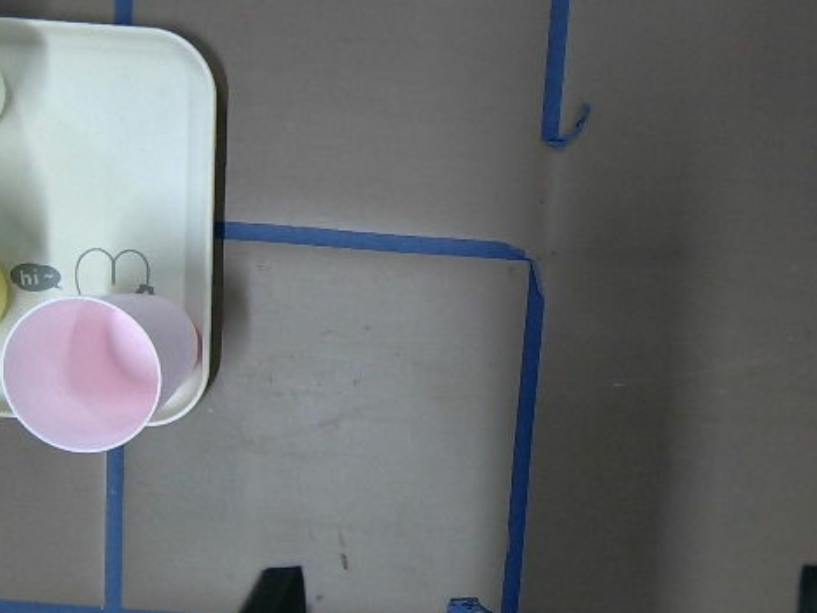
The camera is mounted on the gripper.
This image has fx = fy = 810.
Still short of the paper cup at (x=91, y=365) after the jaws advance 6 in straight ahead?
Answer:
Yes
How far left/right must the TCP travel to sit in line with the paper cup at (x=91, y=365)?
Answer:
Left: 23.7 cm
